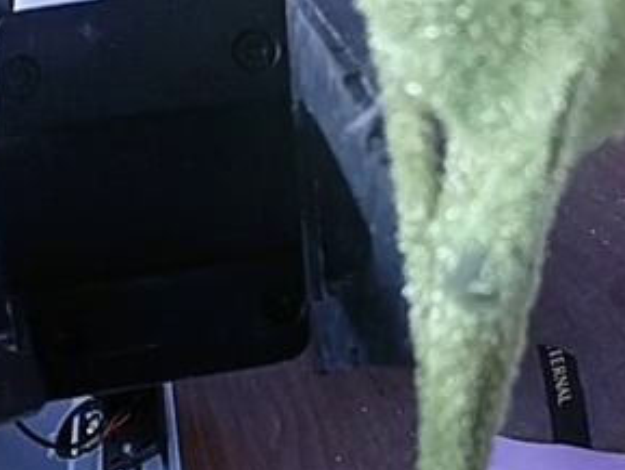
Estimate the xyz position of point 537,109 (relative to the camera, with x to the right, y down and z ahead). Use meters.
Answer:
(0.019, -0.011, 0.061)

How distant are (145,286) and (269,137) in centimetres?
3.2

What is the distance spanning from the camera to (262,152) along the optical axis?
124mm

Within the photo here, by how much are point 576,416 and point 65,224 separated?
0.420 meters

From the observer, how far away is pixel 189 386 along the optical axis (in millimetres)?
693

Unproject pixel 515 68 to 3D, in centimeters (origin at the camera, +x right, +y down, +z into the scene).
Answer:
(1.8, -1.5, 6.2)

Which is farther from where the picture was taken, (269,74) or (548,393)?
(548,393)

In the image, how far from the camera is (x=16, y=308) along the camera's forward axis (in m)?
0.109

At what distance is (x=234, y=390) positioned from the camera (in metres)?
0.656

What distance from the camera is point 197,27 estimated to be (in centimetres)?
11.7

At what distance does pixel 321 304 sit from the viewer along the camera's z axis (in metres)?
0.123

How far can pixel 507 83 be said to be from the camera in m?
0.062

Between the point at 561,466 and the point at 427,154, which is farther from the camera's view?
the point at 561,466

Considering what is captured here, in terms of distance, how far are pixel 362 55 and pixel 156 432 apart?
0.613 m

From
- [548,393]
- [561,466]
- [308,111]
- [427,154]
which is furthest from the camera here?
[548,393]

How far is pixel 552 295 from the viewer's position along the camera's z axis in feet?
1.844

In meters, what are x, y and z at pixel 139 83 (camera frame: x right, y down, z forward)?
(-0.028, -0.025, 0.117)

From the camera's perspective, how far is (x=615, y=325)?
50.4 cm

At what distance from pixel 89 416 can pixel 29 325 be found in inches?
26.31

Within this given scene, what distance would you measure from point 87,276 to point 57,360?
16mm

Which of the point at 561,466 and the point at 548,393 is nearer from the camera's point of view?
the point at 561,466

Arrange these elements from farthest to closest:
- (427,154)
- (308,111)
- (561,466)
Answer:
1. (561,466)
2. (308,111)
3. (427,154)
